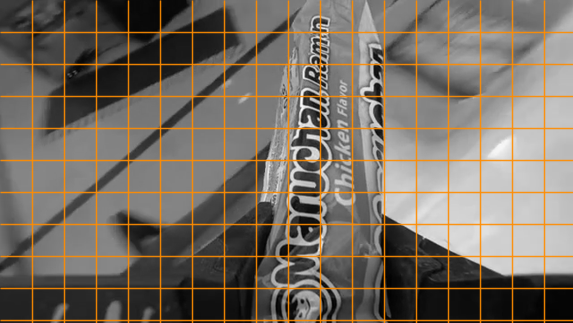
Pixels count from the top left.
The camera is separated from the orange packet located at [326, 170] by 7.4 cm.
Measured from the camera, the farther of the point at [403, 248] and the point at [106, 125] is the point at [106, 125].
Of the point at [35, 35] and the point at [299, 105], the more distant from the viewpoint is the point at [35, 35].
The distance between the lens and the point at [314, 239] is 6.7 cm.
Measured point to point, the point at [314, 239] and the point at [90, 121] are 214.8 cm apart.
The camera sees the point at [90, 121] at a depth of 179.6 cm.
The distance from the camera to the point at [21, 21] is 203.1 cm.
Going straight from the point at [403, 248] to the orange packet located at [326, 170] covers 2.6 cm.
